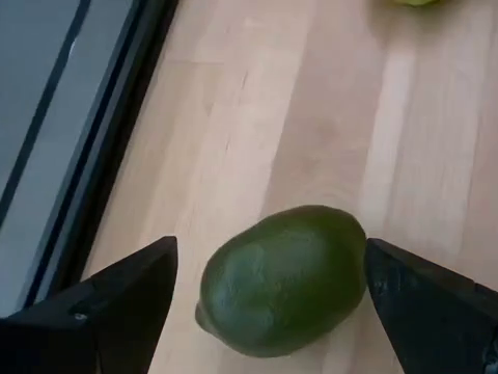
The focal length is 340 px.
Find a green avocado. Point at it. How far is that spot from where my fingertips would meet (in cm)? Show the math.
Where the fingertips would meet: at (275, 249), depth ≈ 11.0 cm
Green avocado: at (283, 289), depth ≈ 12.2 cm
Forward = object depth - fingertip depth = 12.2 - 11.0 = 1.2 cm
Right of the fingertips ≈ 0.4 cm
Down from the fingertips ≈ 1.7 cm
Straight-line distance = √(forward² + right² + down²) = √(1.2² + 0.4² + 1.7²) = 2.1 cm
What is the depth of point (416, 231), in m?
0.154
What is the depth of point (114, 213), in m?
0.208
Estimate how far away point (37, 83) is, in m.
1.525
